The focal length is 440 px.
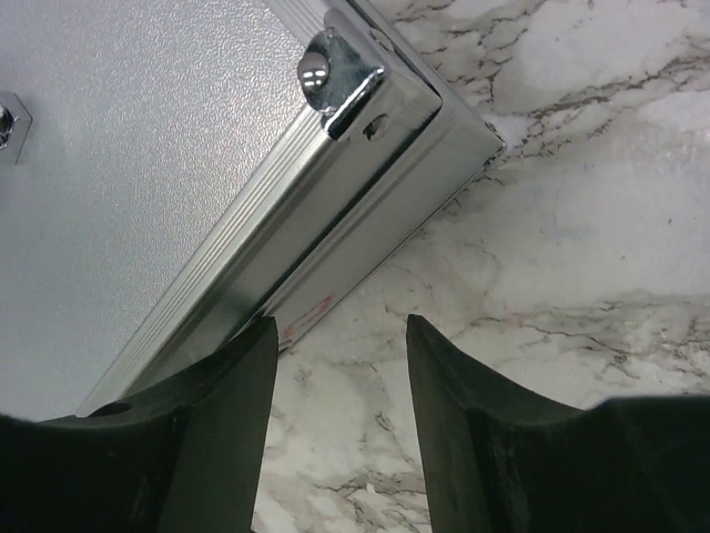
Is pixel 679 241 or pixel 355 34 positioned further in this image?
pixel 679 241

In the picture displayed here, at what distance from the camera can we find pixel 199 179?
4.55 inches

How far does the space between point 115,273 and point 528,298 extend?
0.185 meters

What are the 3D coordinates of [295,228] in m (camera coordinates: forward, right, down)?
(0.118, -0.017, -0.011)

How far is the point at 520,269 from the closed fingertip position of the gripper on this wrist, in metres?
0.116

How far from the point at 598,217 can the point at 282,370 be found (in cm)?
21.3

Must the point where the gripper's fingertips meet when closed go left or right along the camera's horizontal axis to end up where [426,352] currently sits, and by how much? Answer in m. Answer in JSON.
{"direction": "right", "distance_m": 0.023}

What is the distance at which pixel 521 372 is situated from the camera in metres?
0.230

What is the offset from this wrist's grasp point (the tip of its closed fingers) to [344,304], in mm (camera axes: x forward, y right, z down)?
(120, -2, 2)

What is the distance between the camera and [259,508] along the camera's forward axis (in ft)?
1.094

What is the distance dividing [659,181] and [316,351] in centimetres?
20.7

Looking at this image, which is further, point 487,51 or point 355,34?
point 487,51

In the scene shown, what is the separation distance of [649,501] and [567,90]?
21.0cm

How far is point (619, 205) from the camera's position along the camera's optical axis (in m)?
0.198

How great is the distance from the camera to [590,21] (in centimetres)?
19.1

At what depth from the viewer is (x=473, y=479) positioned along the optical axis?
0.209 feet

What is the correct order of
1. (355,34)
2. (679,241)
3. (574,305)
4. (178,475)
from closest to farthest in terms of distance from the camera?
(178,475) → (355,34) → (679,241) → (574,305)

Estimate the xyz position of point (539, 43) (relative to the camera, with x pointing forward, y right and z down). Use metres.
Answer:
(0.200, 0.085, -0.104)

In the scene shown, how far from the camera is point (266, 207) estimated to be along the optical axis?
10.5cm

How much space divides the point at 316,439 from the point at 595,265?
0.205 m

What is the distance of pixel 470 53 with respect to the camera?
0.701 feet

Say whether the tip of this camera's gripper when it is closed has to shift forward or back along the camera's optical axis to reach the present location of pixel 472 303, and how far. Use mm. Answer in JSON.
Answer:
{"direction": "forward", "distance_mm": 86}

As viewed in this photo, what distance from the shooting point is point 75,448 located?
45mm

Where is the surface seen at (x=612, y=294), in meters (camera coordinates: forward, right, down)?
(0.205, 0.121, 0.012)

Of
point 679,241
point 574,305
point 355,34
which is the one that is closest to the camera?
point 355,34

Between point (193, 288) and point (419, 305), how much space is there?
15.4 centimetres

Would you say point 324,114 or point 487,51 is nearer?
point 324,114
